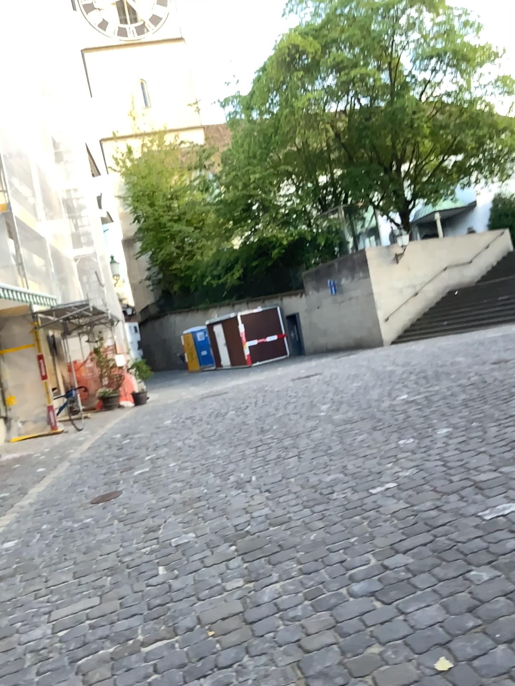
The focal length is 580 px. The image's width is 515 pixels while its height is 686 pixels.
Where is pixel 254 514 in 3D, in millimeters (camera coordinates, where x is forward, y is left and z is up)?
(3975, 10, -1237)

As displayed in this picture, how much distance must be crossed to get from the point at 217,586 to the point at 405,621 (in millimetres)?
1096

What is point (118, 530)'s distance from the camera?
435cm

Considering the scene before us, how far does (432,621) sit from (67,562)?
8.70 feet

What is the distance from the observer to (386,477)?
13.2 feet

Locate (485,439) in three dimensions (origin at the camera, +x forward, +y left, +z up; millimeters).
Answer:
(4262, -1697, -770)

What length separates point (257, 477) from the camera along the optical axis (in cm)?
486

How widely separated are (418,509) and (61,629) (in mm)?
2049

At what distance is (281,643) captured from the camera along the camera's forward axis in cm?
235

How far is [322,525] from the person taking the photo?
11.4 ft

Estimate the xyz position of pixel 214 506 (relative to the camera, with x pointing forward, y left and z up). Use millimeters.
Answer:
(4383, 317, -1302)

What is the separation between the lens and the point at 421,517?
321 cm

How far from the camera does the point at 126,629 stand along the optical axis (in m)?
2.81

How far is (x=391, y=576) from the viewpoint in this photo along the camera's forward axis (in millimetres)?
2654

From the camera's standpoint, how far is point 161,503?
4.79m
